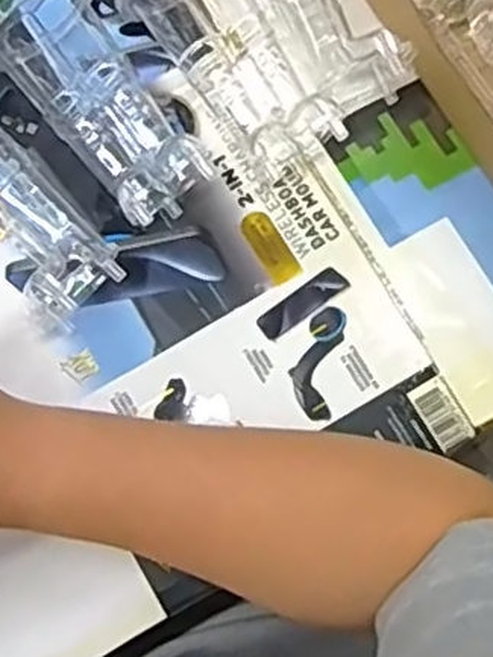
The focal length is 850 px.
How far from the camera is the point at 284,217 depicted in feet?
1.53

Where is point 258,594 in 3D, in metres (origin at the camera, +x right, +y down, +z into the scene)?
(0.005, 0.115, 0.366)

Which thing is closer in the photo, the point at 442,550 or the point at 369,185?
the point at 442,550

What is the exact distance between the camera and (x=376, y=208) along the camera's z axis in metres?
0.46

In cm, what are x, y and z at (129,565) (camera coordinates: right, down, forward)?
(-5.9, 11.9, 42.3)

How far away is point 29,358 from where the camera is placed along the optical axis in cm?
44.7

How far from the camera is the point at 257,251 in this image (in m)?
0.46

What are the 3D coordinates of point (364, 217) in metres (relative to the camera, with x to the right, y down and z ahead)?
(0.064, -0.060, 0.464)

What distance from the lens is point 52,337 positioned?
44.7 centimetres

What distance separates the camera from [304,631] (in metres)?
0.52

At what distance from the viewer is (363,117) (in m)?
0.48

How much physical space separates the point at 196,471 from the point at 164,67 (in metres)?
0.25

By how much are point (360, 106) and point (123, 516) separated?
0.867ft

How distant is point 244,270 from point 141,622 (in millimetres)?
188

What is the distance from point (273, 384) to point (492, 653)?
0.19 metres

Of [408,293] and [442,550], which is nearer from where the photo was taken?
[442,550]

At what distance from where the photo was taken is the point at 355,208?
465 millimetres

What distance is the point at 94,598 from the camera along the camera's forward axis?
42.0 cm

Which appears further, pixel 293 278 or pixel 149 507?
pixel 293 278

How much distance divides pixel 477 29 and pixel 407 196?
0.10m

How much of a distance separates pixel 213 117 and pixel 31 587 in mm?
270
